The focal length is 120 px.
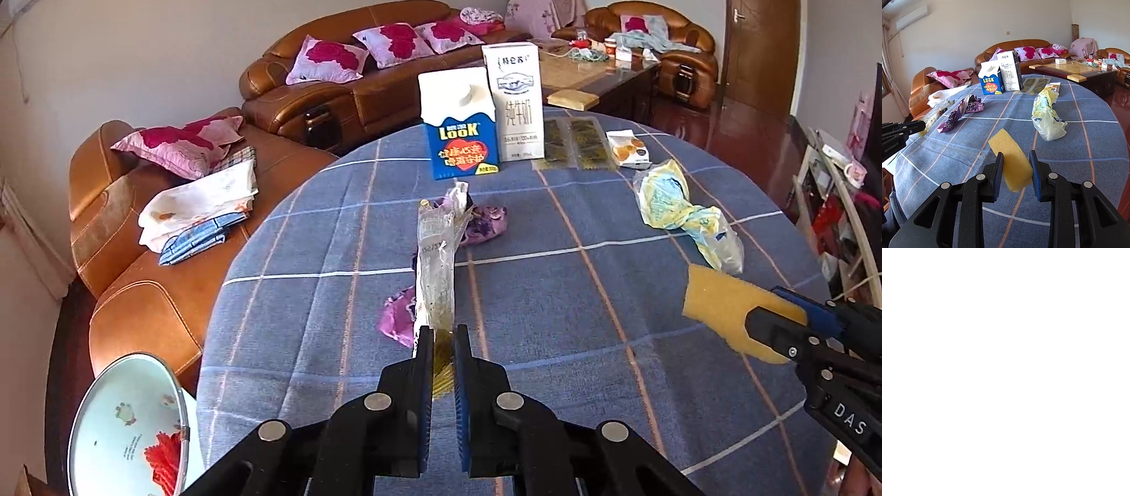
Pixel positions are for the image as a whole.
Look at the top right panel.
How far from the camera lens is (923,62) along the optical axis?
1.84 meters

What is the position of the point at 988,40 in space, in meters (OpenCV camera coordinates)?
(-0.430, -1.914, 2.193)

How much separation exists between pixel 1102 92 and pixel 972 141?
1.62 m

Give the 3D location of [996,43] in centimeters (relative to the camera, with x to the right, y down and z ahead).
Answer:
(-24.4, -189.7, 229.3)

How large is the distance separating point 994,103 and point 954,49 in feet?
8.41

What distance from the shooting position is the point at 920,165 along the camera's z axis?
18.8cm

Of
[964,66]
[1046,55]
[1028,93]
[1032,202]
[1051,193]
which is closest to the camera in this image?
[1051,193]

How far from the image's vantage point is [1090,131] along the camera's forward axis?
0.546 feet

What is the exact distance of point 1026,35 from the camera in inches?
94.04

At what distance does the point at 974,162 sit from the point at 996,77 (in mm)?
266

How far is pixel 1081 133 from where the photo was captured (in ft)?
0.56

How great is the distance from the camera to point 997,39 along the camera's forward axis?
2.25 meters

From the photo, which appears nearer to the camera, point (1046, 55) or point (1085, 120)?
point (1085, 120)

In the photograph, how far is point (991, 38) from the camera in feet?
7.19

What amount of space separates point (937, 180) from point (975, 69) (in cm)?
245.1

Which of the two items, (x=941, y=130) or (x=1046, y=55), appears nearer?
(x=941, y=130)

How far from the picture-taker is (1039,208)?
0.10 meters

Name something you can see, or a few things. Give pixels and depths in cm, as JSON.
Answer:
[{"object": "yellow sponge", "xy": [1011, 152], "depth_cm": 12.1}]
